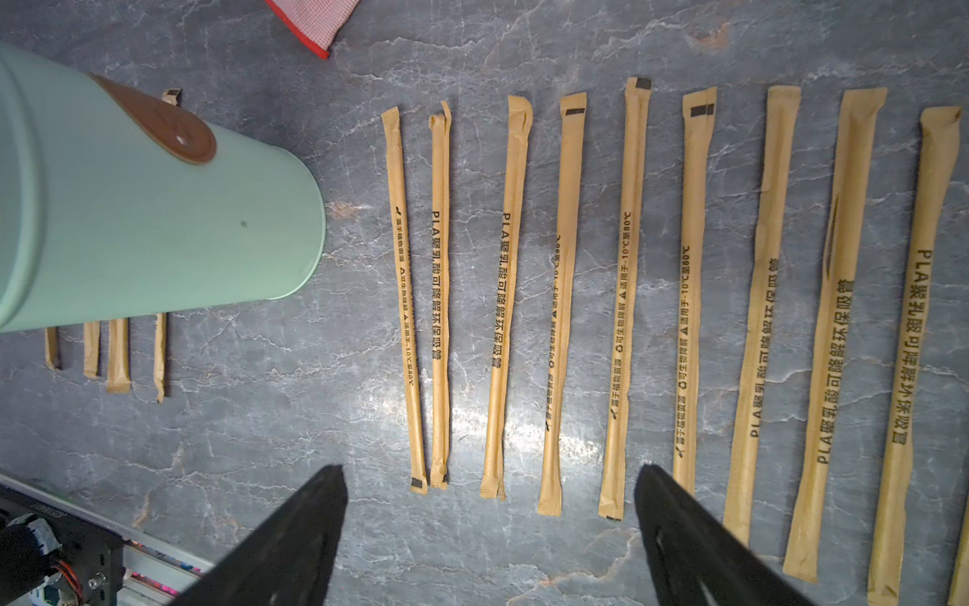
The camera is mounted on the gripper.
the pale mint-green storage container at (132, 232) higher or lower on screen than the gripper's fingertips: higher
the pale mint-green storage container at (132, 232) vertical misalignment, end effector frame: up: 4.8 centimeters
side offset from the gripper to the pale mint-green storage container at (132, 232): left: 14.4 centimeters
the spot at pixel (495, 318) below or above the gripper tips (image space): above
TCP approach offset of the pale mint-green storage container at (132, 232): 6.9 centimeters
